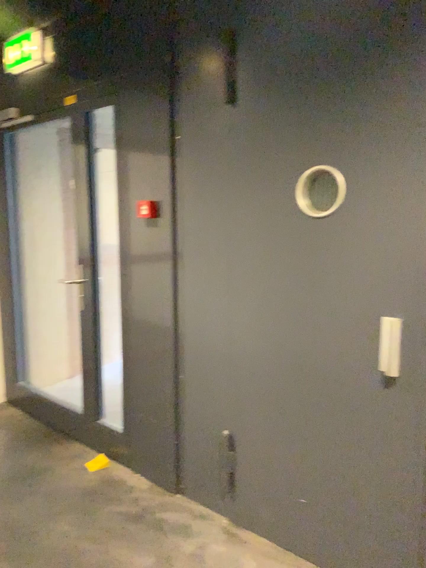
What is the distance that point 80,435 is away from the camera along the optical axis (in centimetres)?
305

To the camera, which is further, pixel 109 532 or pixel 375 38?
pixel 109 532

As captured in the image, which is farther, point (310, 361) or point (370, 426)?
point (310, 361)

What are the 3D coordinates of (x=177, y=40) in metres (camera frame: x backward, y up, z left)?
(-2.19, 1.12, 0.17)

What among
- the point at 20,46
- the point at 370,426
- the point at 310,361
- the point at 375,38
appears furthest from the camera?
the point at 20,46

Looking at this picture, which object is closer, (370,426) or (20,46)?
(370,426)

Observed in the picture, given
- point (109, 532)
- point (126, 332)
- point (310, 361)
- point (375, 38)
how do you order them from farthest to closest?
point (126, 332) > point (109, 532) > point (310, 361) > point (375, 38)

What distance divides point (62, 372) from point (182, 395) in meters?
1.91

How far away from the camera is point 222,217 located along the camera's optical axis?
2.13 metres

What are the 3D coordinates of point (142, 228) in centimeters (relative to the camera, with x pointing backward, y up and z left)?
(-243, 28, 37)

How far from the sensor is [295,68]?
182cm

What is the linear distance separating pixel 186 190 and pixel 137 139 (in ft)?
1.30

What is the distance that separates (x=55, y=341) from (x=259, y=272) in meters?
2.50

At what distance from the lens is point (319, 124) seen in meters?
1.78

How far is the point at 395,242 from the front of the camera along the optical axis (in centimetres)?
164

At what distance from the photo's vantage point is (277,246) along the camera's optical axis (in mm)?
1952

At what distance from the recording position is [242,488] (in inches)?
87.3

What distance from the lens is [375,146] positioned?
1.65 m

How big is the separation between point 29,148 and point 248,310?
8.52 ft

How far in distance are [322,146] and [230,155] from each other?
1.44 feet

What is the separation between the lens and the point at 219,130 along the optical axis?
209cm

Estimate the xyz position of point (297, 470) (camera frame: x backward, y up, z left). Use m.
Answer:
(-2.00, -0.80, -0.35)

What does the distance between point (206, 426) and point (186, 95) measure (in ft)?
5.20
